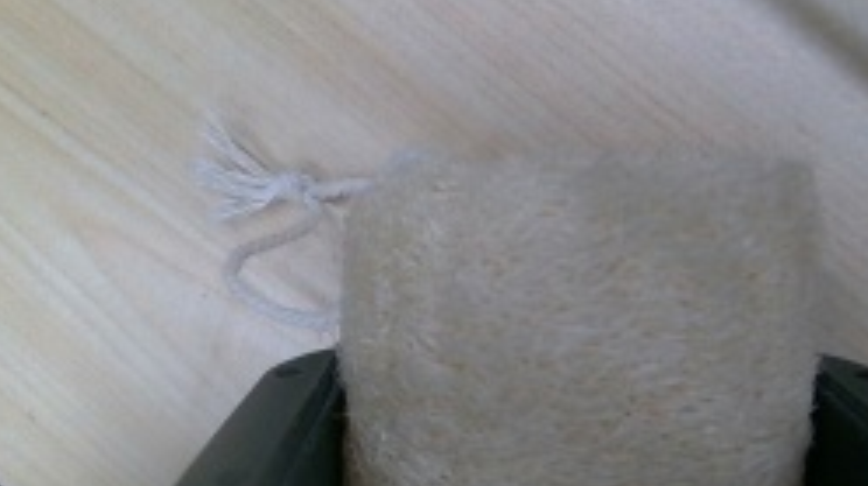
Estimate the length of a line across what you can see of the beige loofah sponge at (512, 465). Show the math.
True size ≈ 5.2 cm
Edge pixels: (348, 465), (803, 465)
Size in the image = 803 − 348 = 455 px
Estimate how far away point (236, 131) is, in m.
0.145
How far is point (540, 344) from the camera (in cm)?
7.7
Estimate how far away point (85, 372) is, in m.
0.169
